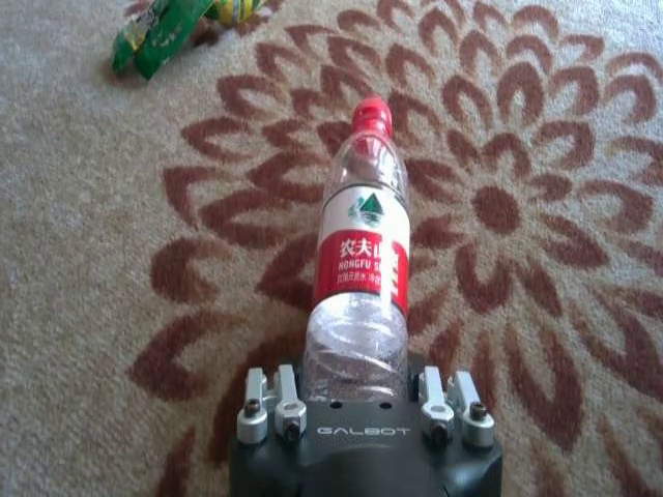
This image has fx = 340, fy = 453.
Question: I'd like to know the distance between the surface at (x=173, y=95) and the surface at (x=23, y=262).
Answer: around 170 millimeters

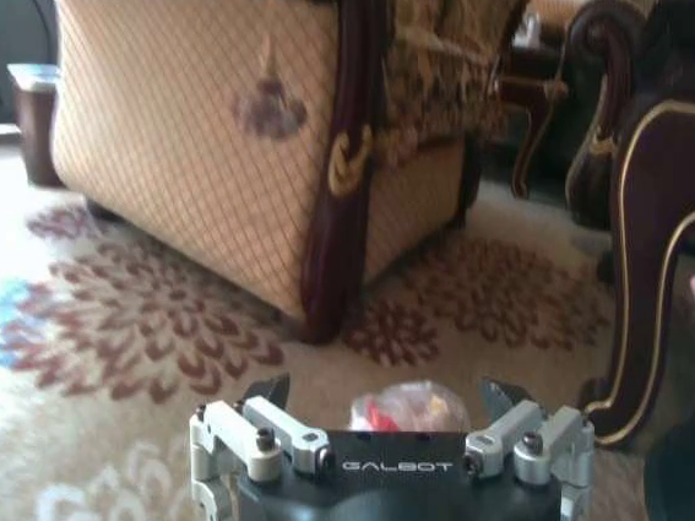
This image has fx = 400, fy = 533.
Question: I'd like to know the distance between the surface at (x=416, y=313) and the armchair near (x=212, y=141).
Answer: around 515 millimeters

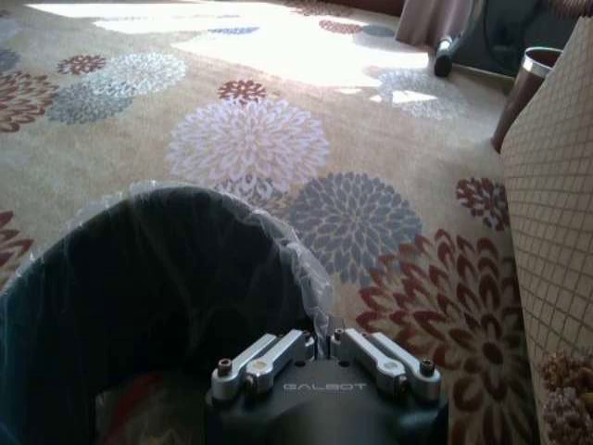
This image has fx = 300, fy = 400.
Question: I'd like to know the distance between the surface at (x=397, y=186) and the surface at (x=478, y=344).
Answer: around 436 millimeters

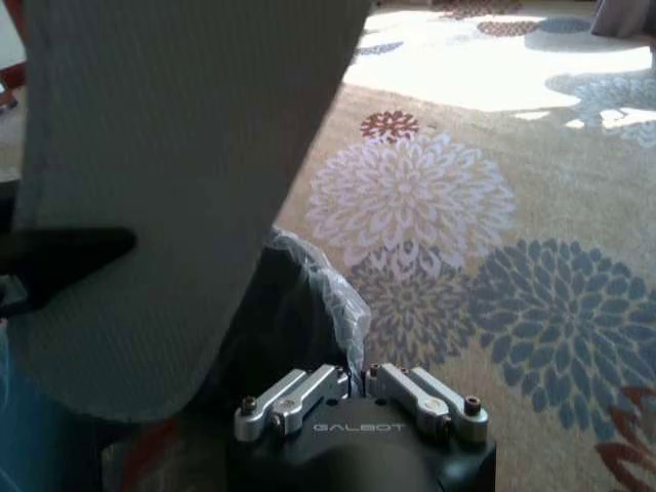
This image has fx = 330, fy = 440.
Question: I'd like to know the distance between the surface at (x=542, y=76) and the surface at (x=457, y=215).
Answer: around 850 millimeters

